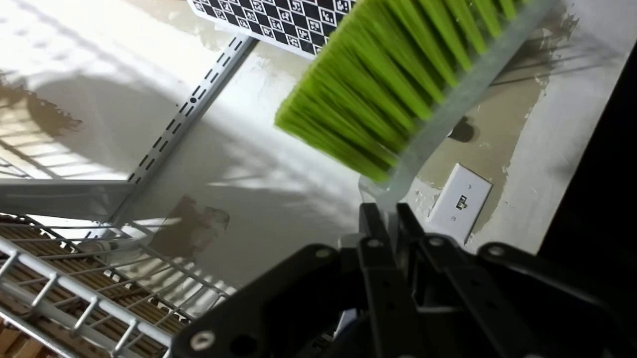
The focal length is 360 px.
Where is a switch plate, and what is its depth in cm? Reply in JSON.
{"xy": [461, 200], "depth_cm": 58.3}
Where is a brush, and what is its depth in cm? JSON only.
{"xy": [408, 63], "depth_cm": 16.2}
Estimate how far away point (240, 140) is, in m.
0.568
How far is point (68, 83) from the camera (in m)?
0.546
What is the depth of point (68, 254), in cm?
34.4
